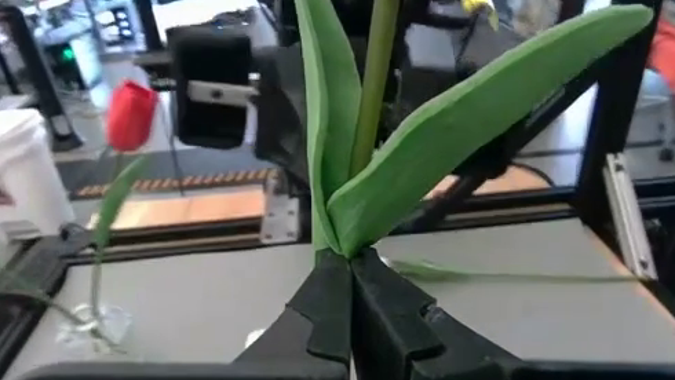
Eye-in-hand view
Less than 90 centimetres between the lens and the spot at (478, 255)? yep
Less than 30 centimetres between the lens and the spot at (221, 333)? nope
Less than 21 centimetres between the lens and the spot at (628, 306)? nope
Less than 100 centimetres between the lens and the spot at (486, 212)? yep
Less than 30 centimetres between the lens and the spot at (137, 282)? nope
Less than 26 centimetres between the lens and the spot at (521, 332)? nope
